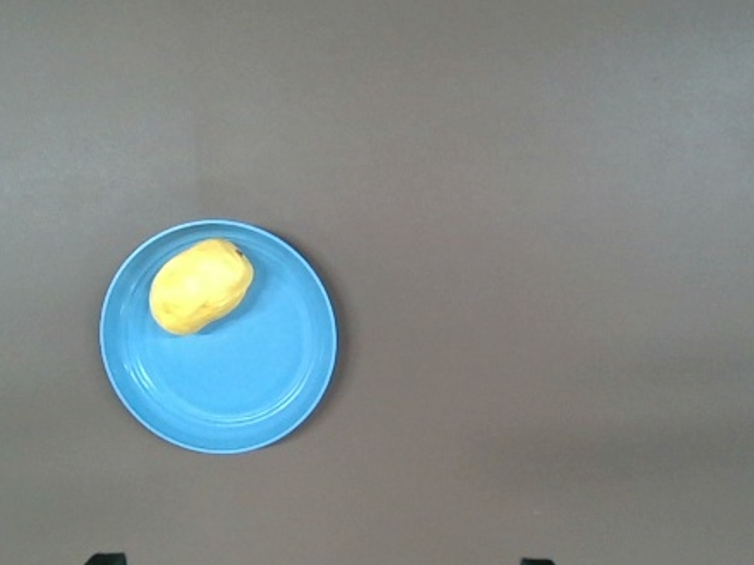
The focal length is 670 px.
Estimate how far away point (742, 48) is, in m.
0.539
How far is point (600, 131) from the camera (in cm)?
55.0
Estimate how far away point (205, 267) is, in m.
0.526
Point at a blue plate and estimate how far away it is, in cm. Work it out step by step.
Pixel: (229, 387)
Endpoints: (100, 336), (335, 336)
Apparent size = 335 - 100 = 235 px
Physical size ~ 20.0 cm
Distance = focal length * physical size / apparent size = 670 * 20.0 / 235 = 57.0 cm
